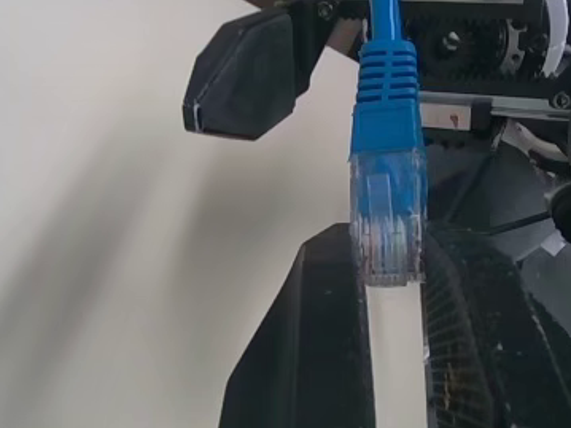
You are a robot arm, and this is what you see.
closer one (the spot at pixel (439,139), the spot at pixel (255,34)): spot at pixel (255,34)
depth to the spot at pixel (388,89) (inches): 4
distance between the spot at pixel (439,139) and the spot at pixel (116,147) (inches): 9
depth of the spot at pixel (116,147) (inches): 14
